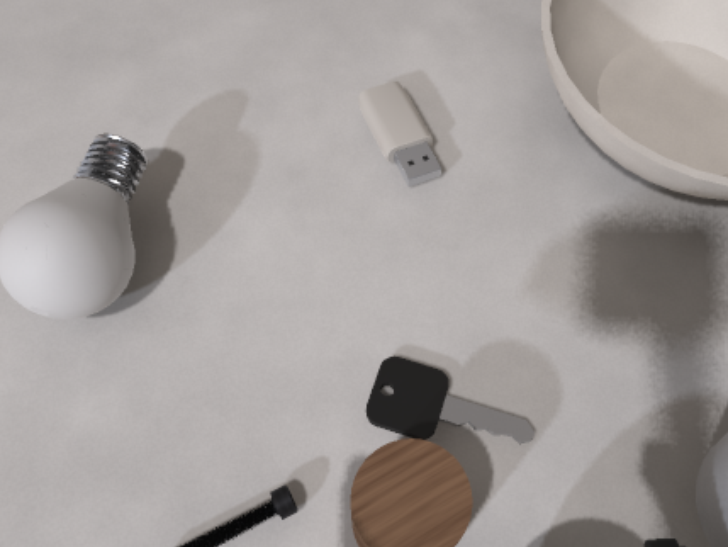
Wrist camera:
(1) As seen in the photo, which lies farther from the camera: the bulb seen at (75, 236) or the plug seen at (399, 131)?
Solution: the plug
(2) Would the bowl seen at (722, 58) be more than 500 mm from the camera in this shot?
Solution: no
(3) depth of the bolt seen at (229, 530)
Measure in mm.
Solution: 188 mm
(4) Would you say the key seen at (431, 405) sits under 100 mm away from the camera?
Solution: no
(5) nearer the camera? the point at (253, 174) or the point at (46, 293)
Solution: the point at (46, 293)
(6) Need to know the nearer one: the point at (375, 501) or the point at (209, 486).
Solution: the point at (375, 501)
